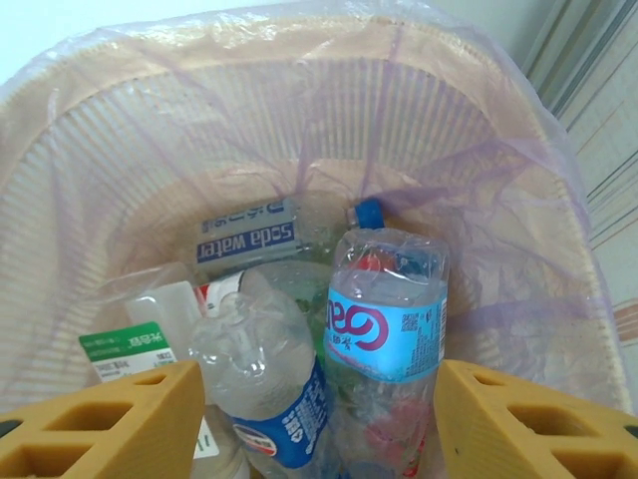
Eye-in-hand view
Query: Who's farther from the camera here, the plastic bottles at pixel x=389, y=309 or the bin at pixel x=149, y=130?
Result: bin
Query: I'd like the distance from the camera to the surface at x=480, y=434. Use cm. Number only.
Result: 7
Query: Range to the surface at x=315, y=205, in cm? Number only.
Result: 31
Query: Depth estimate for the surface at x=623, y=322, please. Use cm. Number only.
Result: 34
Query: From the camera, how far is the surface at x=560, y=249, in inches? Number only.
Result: 5
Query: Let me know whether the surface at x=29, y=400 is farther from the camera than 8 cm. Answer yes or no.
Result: Yes.
